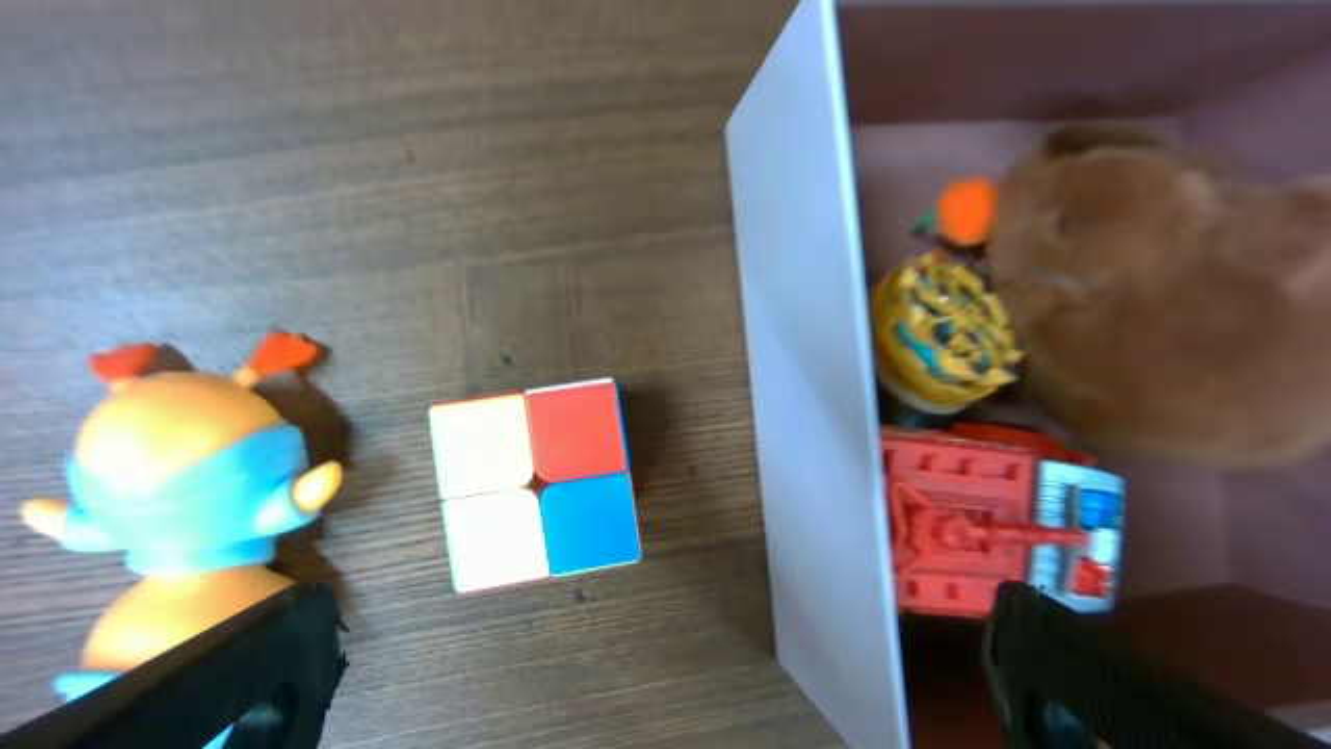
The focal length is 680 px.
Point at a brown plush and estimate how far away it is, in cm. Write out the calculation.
Pixel: (1161, 261)
Endpoints: (1159, 144), (1159, 456)
Size in the image = 456 - 144 = 312 px
True size ~ 9.1 cm
Depth = focal length * true size / size in the image = 680 * 9.1 / 312 = 19.8 cm
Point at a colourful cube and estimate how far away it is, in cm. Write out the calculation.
Pixel: (529, 446)
Endpoints: (442, 499), (627, 471)
Size in the image = sqrt((627 - 442)**2 + (499 - 471)**2) = 187 px
True size ~ 4.9 cm
Depth = focal length * true size / size in the image = 680 * 4.9 / 187 = 17.8 cm
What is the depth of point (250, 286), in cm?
21.8
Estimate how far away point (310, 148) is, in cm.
22.3
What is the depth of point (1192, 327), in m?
0.184
